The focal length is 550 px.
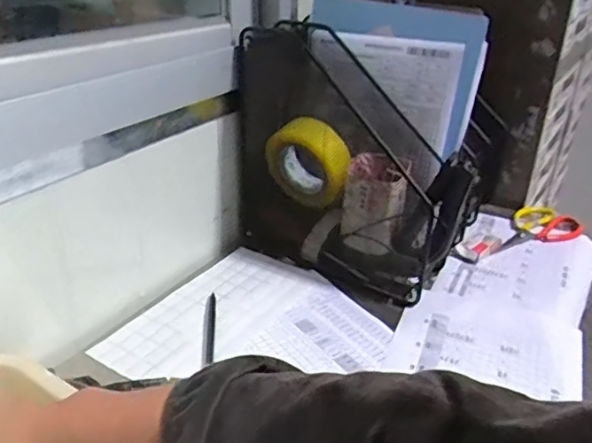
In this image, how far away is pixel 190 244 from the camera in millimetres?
765

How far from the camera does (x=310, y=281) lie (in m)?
0.742

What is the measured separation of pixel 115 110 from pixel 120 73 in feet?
0.157

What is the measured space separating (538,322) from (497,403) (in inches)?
18.23

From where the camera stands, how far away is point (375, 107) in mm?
737

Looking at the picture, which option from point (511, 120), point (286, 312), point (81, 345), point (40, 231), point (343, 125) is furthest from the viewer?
point (511, 120)

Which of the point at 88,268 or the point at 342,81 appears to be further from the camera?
the point at 342,81

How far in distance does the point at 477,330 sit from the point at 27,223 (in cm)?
50.5

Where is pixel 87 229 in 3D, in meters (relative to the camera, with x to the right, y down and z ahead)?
(-0.228, 0.008, 0.603)

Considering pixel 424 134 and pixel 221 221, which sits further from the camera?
pixel 221 221

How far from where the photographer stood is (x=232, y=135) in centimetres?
76.9

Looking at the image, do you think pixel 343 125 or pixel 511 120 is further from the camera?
pixel 511 120

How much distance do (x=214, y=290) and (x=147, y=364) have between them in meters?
0.155

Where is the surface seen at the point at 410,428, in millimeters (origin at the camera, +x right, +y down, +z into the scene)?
(56, 100, 268)

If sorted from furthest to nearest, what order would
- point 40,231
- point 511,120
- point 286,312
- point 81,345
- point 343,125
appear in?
point 511,120 → point 343,125 → point 286,312 → point 81,345 → point 40,231

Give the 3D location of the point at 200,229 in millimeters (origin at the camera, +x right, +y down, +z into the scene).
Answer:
(-134, 12, 774)

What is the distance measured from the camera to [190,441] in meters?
0.289

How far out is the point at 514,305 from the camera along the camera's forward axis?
0.705 metres

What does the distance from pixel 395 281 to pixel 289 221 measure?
17.5 cm

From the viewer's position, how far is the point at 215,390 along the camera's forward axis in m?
0.307

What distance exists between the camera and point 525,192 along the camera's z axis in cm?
97.4

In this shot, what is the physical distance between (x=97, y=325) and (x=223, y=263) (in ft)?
0.660

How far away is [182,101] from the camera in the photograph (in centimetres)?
73.8
